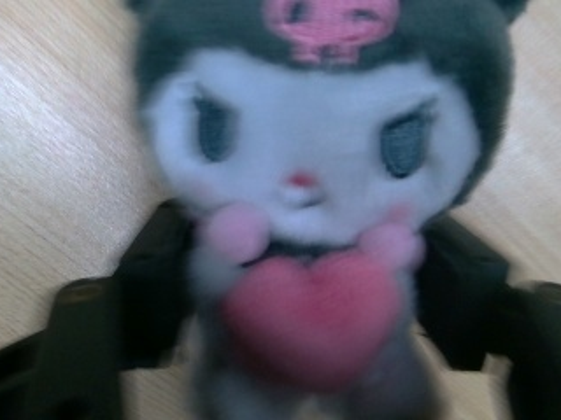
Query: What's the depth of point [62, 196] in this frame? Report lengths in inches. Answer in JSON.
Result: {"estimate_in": 4.1}
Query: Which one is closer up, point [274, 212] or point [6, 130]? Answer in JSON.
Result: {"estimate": "point [274, 212]"}
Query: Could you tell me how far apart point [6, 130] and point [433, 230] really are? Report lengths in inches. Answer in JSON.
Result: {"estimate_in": 4.3}
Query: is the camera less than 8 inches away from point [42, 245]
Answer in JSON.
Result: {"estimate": true}
